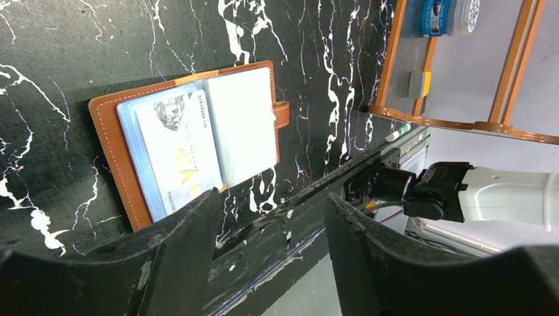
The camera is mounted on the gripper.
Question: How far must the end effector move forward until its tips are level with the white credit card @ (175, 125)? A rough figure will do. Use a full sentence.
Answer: The along-axis distance from the fingertips to the white credit card @ (175, 125) works out to 61 mm.

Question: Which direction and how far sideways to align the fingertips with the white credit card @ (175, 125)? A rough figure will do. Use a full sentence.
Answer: For the fingers to line up with the white credit card @ (175, 125), the hand should shift 65 mm left.

